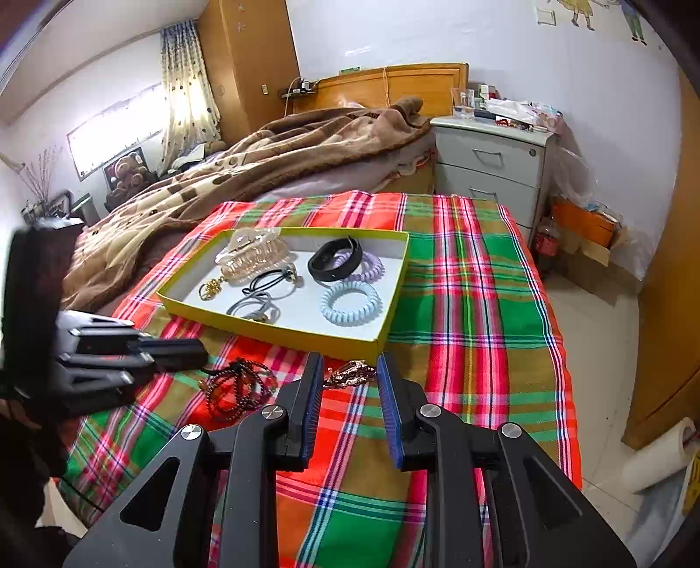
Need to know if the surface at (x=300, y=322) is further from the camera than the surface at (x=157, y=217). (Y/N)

N.

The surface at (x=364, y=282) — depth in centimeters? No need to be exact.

27 centimetres.

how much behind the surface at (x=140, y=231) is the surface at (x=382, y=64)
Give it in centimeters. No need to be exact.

50 centimetres.

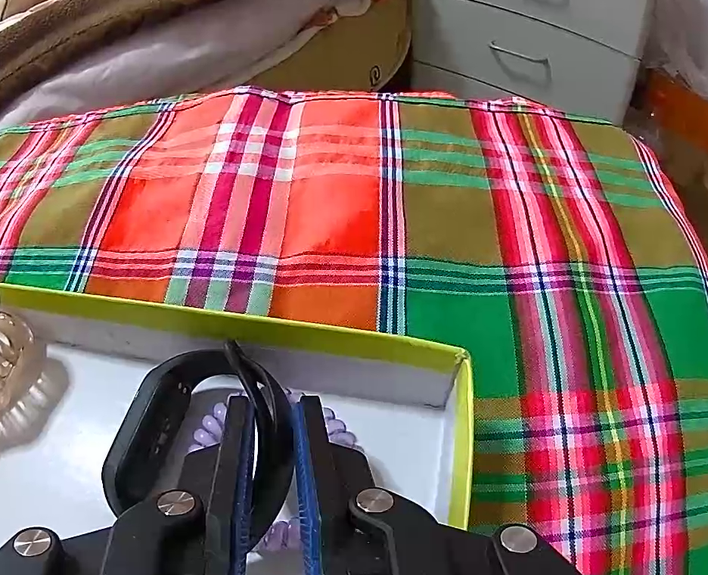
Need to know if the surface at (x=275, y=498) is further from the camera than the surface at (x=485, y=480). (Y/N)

N.

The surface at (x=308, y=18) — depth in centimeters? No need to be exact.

57 centimetres.

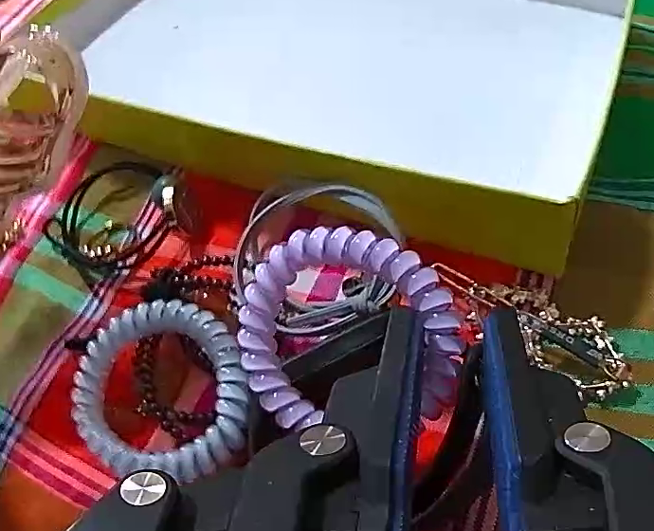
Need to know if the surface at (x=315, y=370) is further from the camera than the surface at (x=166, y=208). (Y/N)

N.

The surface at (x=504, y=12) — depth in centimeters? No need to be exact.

23 centimetres.

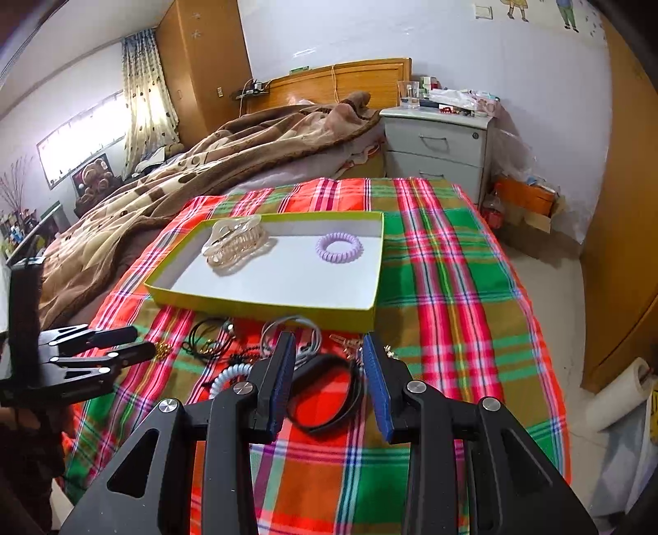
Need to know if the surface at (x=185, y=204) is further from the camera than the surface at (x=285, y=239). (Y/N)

Y.

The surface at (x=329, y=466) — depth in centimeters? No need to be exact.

13 centimetres.

